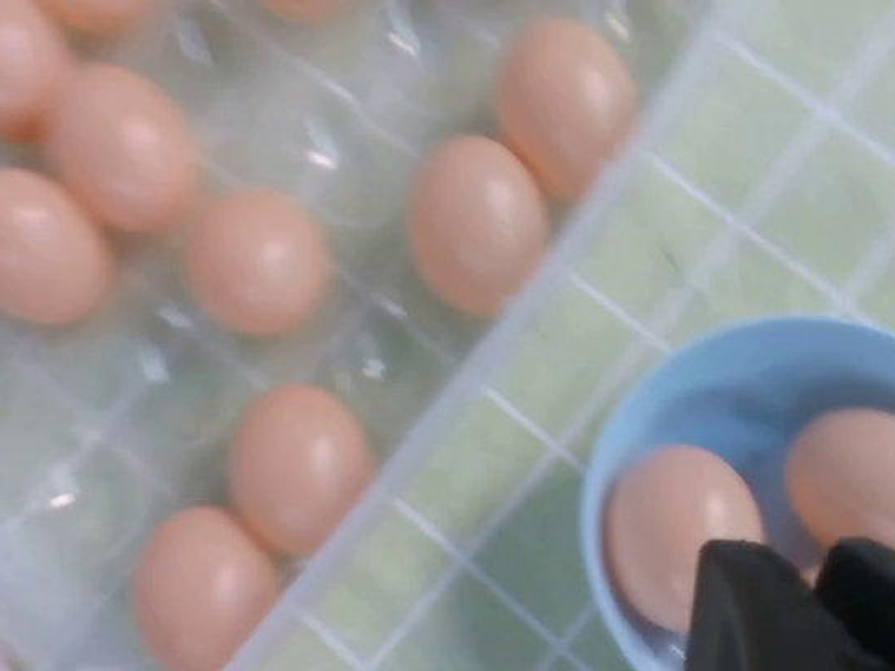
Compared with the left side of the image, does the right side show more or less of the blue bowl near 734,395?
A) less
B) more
B)
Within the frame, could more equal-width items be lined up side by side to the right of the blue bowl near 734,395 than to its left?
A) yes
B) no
B)
